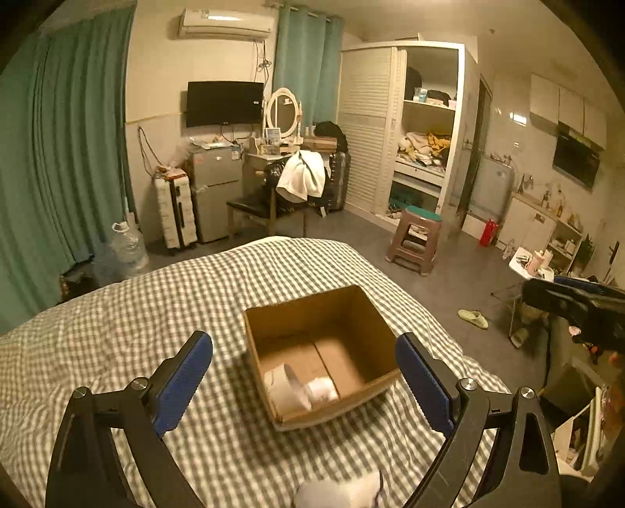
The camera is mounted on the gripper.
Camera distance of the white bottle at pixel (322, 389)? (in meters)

0.329

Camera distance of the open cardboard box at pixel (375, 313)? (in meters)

0.402

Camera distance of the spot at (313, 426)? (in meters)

0.309

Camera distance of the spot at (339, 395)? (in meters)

0.362

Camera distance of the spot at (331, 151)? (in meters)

2.170

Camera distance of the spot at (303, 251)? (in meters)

0.712

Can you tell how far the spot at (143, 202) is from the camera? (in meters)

1.666

